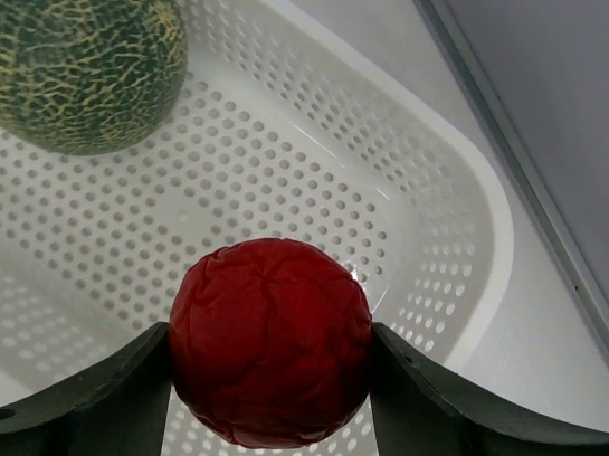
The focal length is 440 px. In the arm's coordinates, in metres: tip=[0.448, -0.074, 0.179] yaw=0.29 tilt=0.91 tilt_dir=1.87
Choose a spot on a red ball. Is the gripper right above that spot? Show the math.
Red ball: at (270, 335)
Where the gripper would land: (271, 331)
Gap right in the picture ≈ 0.001 m
Gap up in the picture ≈ 0.003 m
Picture right, in the arm's axes = (cos(yaw), sin(yaw)) = (cos(0.29), sin(0.29)) = (0.958, 0.286)
Picture up, in the arm's axes = (-sin(yaw), cos(yaw)) = (-0.286, 0.958)
Move = gap right × picture right + gap up × picture up = 0.001 × (0.958, 0.286) + 0.003 × (-0.286, 0.958) = (0.000, 0.003) m
Target = tip + move = (0.448, -0.074) + (0.000, 0.003) = (0.448, -0.071) m
Distance to move = √(0.000² + 0.003²) = 0.003 m
Lined up (within 0.02 m)? 0.003 < 0.02, so yes
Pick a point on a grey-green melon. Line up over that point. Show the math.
Grey-green melon: at (59, 62)
Where the gripper would land: (271, 331)
Gap right in the picture ≈ -0.095 m
Gap up in the picture ≈ 0.114 m
Picture right, in the arm's axes = (cos(yaw), sin(yaw)) = (cos(0.29), sin(0.29)) = (0.958, 0.286)
Picture up, in the arm's axes = (-sin(yaw), cos(yaw)) = (-0.286, 0.958)
Move = gap right × picture right + gap up × picture up = -0.095 × (0.958, 0.286) + 0.114 × (-0.286, 0.958) = (-0.124, 0.082) m
Target = tip + move = (0.448, -0.074) + (-0.124, 0.082) = (0.324, 0.008) m
Distance to move = √((-0.124)² + 0.082²) = 0.149 m
Lined up before the move (within 0.02 m)? 0.149 ≥ 0.02, so no
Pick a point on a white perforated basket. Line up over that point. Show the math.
White perforated basket: at (418, 222)
Where the gripper would land: (271, 331)
Gap right in the picture ≈ 0.094 m
Gap up in the picture ≈ 0.059 m
Picture right, in the arm's axes = (cos(yaw), sin(yaw)) = (cos(0.29), sin(0.29)) = (0.958, 0.286)
Picture up, in the arm's axes = (-sin(yaw), cos(yaw)) = (-0.286, 0.958)
Move = gap right × picture right + gap up × picture up = 0.094 × (0.958, 0.286) + 0.059 × (-0.286, 0.958) = (0.073, 0.083) m
Target = tip + move = (0.448, -0.074) + (0.073, 0.083) = (0.521, 0.009) m
Distance to move = √(0.073² + 0.083²) = 0.111 m
Lined up before the move (within 0.02 m)? 0.111 ≥ 0.02, so no
